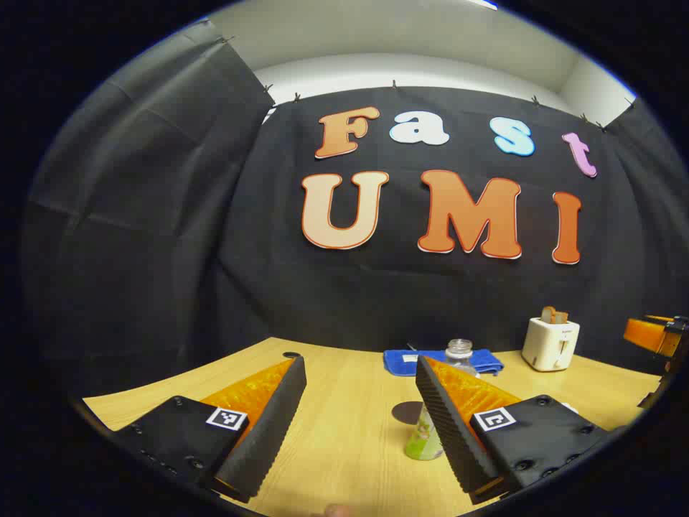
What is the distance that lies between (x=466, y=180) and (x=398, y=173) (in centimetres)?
24.1

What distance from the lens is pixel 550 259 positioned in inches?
22.39

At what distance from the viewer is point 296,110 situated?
90.9 cm

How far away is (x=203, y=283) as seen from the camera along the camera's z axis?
687 mm

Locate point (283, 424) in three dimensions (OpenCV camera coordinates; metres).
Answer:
(-0.032, 0.092, 0.082)

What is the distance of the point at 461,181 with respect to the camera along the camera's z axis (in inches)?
26.46

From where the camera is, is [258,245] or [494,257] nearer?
[494,257]

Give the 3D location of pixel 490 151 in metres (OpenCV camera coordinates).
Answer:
(0.553, -0.474, 0.663)

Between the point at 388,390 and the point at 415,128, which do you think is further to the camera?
the point at 415,128

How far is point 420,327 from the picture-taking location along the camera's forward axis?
2.111 ft

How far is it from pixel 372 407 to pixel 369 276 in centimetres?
43.4

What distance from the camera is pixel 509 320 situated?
0.59 metres

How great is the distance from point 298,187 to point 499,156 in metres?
0.79

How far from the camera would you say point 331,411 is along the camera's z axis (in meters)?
0.31

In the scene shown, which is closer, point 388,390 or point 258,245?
point 388,390

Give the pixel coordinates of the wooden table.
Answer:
(346, 438)

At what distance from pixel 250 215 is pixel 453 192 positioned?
28.57 inches

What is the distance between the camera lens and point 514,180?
2.050 feet

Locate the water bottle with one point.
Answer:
(425,442)
